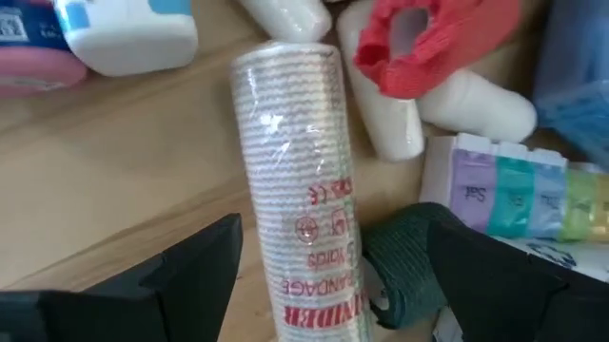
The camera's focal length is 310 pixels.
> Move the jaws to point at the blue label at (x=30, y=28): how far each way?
Left 3.6 inches, up 2.6 inches
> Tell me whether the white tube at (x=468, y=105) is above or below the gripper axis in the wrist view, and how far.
Up 1.3 inches
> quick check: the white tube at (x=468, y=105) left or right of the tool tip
Right
